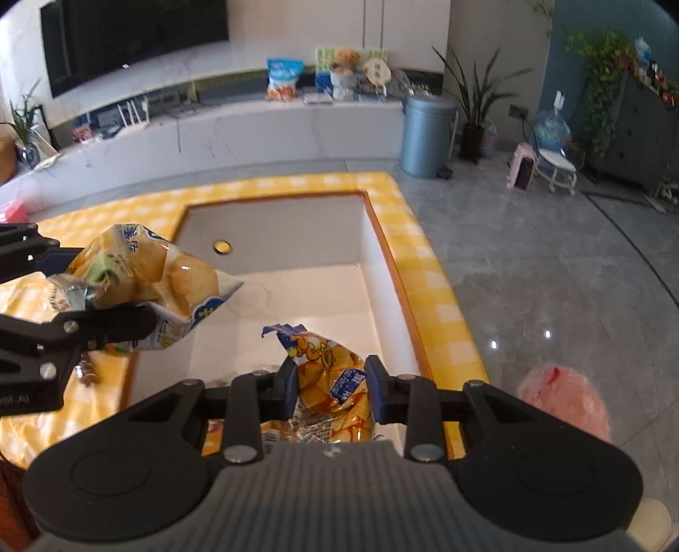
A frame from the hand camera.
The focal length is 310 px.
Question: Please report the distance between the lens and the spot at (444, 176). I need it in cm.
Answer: The camera sees the spot at (444, 176) at a depth of 145 centimetres.

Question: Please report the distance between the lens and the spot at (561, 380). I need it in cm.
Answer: The camera sees the spot at (561, 380) at a depth of 47 centimetres.

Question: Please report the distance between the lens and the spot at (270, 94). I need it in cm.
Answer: The camera sees the spot at (270, 94) at a depth of 145 centimetres.

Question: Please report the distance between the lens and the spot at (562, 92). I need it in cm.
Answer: The camera sees the spot at (562, 92) at a depth of 133 centimetres.

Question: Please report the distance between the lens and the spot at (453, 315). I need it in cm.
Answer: The camera sees the spot at (453, 315) at a depth of 36 centimetres.

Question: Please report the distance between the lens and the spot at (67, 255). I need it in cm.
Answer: The camera sees the spot at (67, 255) at a depth of 16 centimetres.

